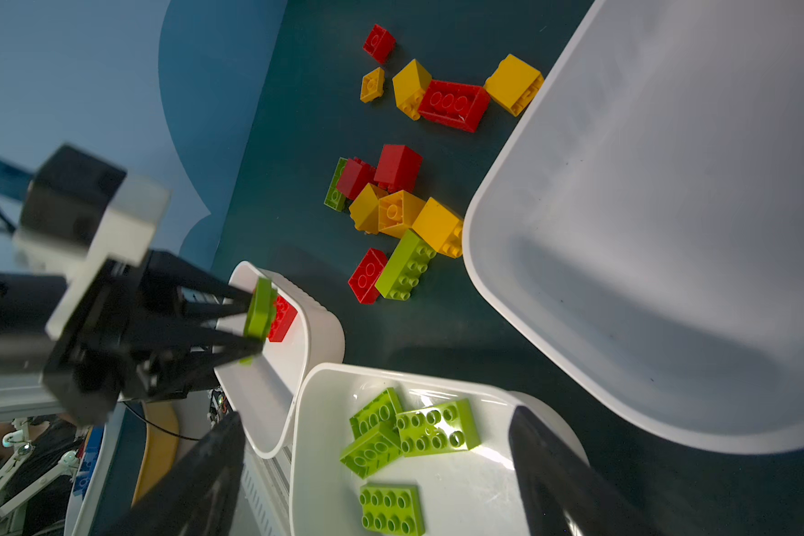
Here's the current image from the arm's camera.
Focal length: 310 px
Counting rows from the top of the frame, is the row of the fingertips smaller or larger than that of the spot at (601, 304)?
The row number is larger for the fingertips.
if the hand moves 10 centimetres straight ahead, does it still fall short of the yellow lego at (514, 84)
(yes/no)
yes
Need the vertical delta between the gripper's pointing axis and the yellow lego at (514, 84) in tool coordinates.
Aligning the fingers with the yellow lego at (514, 84), as seen in the wrist camera, takes a vertical move of 8.9 centimetres up.
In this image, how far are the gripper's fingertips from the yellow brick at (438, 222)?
The distance separating the yellow brick at (438, 222) from the fingertips is 19.3 centimetres.
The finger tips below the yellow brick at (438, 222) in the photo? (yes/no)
Yes.
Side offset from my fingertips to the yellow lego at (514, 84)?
The arm's lateral step to align the jaws with the yellow lego at (514, 84) is 12.3 centimetres to the right.
